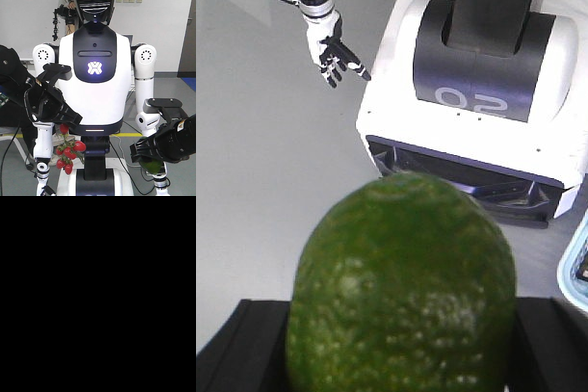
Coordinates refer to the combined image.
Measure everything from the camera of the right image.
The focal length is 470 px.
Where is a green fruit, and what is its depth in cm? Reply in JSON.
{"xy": [400, 309], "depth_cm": 8.8}
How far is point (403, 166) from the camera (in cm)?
100.8
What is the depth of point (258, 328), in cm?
10.4
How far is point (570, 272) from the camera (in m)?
0.903
